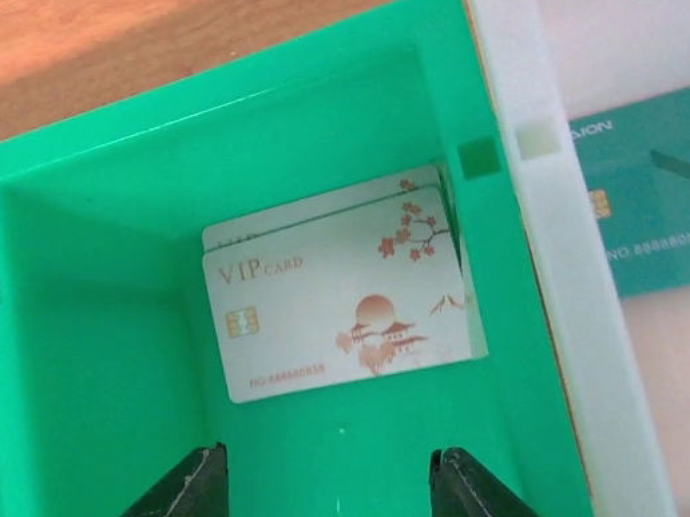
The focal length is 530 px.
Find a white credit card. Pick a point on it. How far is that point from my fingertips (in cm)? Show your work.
Where the fingertips would meet: pixel (328, 475), depth: about 9.5 cm
White credit card: pixel (348, 295), depth: about 17.5 cm
Ahead = object depth - fingertip depth = 17.5 - 9.5 = 8.0 cm
Right of the fingertips: about 0.7 cm
Down from the fingertips: about -3.1 cm
Straight-line distance = sqrt(ahead^2 + right^2 + down^2) = sqrt(8.0^2 + 0.7^2 + (-3.1)^2) = 8.6 cm
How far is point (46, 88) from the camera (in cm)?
22.1
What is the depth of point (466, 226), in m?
0.097
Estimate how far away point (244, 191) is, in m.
0.163
